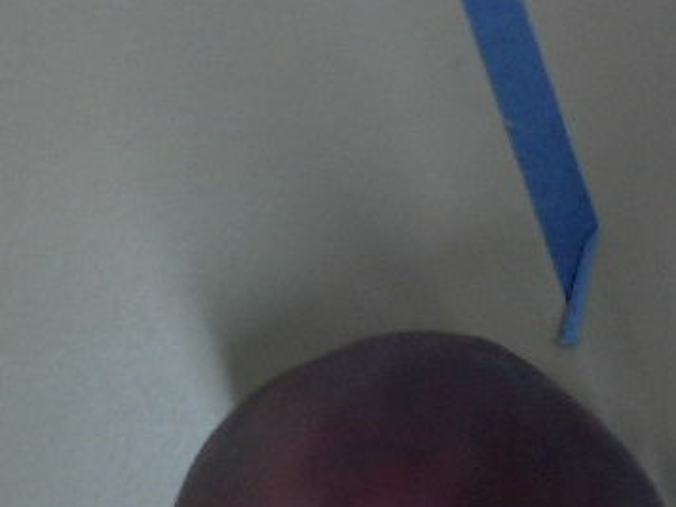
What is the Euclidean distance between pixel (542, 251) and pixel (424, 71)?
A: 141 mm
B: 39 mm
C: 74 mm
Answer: B
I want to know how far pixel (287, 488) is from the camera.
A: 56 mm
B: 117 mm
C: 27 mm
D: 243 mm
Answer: B
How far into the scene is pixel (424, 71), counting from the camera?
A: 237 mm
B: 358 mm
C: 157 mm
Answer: C
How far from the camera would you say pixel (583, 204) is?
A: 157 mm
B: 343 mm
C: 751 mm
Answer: A
